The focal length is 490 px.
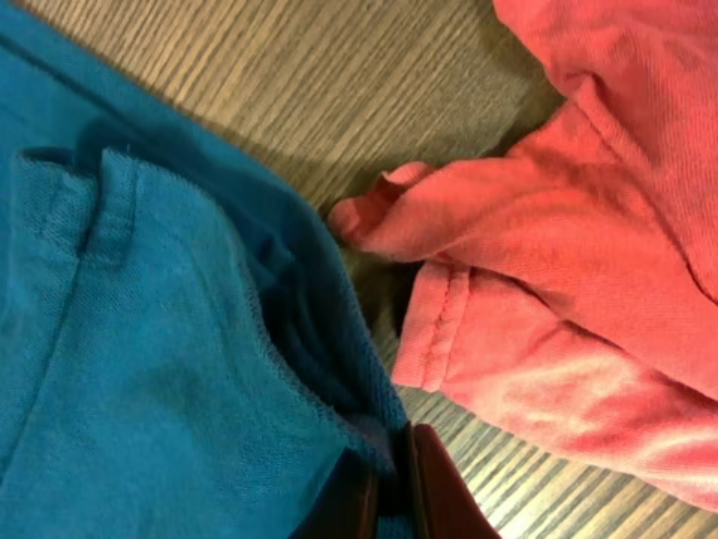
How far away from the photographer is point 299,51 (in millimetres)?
149

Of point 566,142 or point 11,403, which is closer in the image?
point 566,142

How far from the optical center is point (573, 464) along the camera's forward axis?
0.150m

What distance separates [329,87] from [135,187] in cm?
6.7

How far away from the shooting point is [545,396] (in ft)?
0.446

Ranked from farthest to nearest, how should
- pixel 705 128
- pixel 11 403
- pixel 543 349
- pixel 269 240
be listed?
pixel 11 403, pixel 269 240, pixel 543 349, pixel 705 128

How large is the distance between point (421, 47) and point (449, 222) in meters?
0.059

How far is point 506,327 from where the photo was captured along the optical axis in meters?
0.131

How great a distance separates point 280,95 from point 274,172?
2.4 centimetres

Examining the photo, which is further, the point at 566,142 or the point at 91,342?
the point at 91,342

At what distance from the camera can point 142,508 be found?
0.559 ft

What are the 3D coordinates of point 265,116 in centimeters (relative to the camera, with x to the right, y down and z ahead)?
(-2.9, -4.8, 15.4)

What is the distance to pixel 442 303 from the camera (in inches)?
5.25

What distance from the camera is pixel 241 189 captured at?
154mm

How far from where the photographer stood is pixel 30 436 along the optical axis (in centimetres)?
17.7

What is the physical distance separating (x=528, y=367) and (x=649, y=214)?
0.052 m

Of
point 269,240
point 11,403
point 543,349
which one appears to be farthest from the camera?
point 11,403

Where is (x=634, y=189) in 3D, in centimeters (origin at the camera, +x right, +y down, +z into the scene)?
(7.1, -2.1, 11.8)

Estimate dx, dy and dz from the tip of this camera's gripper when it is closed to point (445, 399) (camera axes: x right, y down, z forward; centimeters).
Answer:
(2.0, 0.7, 6.1)

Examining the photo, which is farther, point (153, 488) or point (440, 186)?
point (153, 488)

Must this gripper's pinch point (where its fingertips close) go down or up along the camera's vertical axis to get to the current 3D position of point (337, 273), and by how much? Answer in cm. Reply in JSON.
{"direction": "up", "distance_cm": 3.4}

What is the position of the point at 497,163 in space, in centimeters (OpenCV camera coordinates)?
(3.7, -2.8, 12.5)

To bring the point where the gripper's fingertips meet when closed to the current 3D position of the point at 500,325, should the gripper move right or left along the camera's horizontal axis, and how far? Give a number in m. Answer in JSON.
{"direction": "right", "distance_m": 0.031}

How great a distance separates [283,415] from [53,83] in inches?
5.15

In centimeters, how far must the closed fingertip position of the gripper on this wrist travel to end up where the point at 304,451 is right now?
5.2

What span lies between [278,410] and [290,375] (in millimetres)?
15

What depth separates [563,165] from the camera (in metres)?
0.126
